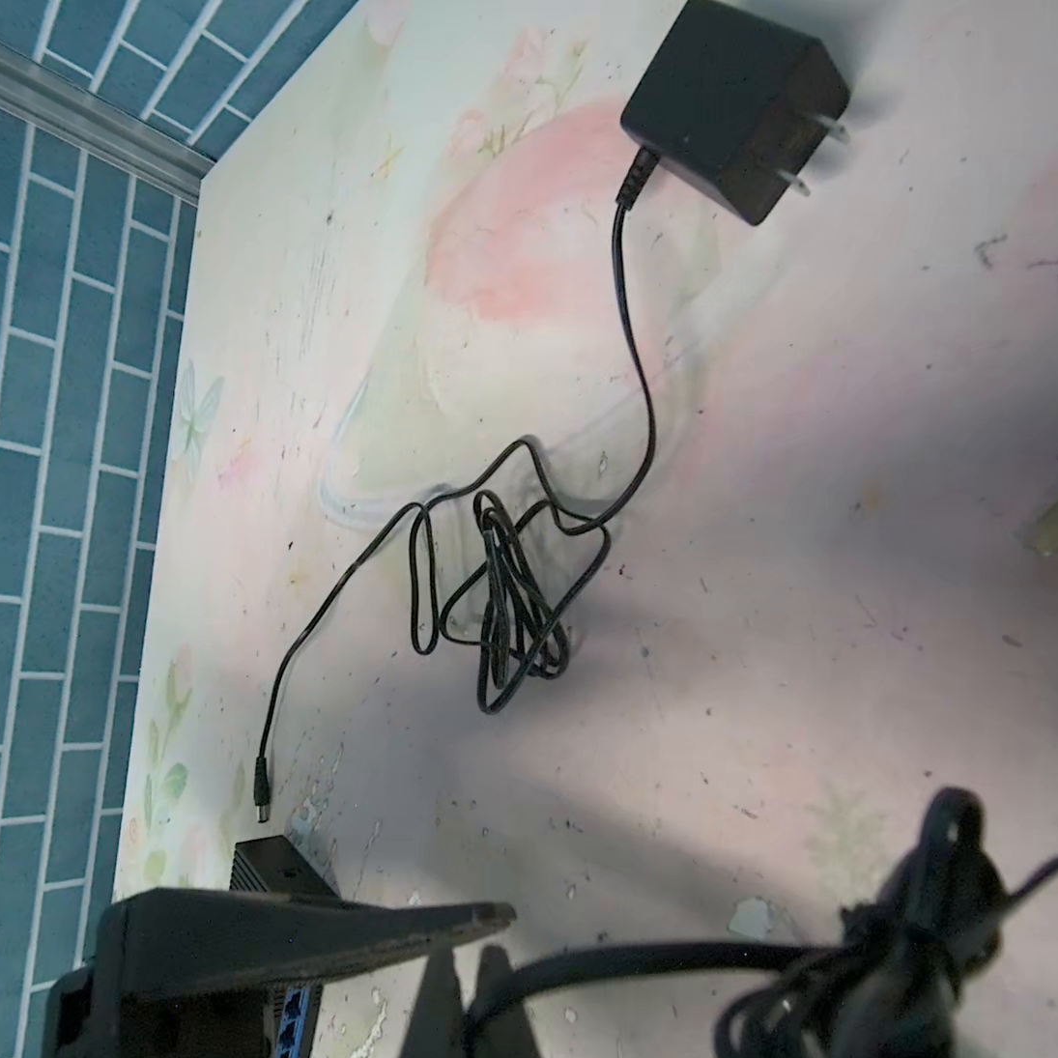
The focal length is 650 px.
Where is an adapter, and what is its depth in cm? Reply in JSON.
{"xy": [738, 102], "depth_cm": 17.0}
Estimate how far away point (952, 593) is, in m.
0.147
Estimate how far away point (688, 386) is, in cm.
20.3
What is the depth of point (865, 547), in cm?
16.1
